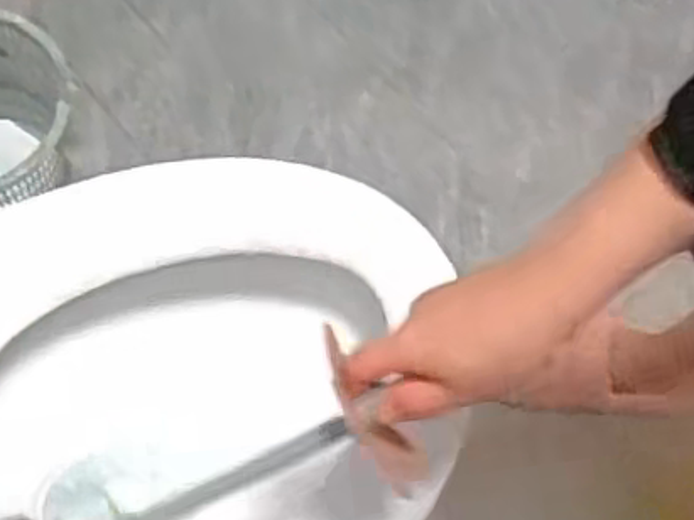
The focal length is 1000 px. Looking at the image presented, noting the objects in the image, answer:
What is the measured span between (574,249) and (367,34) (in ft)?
3.247

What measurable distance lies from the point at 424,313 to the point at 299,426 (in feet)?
1.507

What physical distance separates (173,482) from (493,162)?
0.576m

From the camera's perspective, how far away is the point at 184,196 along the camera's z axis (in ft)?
2.429

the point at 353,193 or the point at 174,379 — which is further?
the point at 174,379

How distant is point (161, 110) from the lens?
1.337 m

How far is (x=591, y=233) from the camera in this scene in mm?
439

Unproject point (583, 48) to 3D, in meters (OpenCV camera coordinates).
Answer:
(0.314, -0.282, 1.327)

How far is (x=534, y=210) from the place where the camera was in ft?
3.884

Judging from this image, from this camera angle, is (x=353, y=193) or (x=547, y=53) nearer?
(x=353, y=193)

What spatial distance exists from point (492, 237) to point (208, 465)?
431 mm

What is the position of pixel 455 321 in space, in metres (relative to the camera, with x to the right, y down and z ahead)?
(0.052, 0.030, 0.483)

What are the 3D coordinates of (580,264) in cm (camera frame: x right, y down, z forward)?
(10.4, 0.2, 44.4)

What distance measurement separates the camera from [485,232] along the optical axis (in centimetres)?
115.9

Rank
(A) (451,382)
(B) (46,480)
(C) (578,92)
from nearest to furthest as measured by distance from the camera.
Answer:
1. (A) (451,382)
2. (B) (46,480)
3. (C) (578,92)

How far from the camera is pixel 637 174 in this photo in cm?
42.4

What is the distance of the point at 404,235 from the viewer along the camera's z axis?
75.7 centimetres

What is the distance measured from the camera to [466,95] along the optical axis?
128.5cm

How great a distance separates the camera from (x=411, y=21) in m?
1.366

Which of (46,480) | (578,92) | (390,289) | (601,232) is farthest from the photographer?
(578,92)

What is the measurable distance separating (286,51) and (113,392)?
670 millimetres

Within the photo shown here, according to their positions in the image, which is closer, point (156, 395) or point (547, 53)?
point (156, 395)

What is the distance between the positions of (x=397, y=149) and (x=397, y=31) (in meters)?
0.222
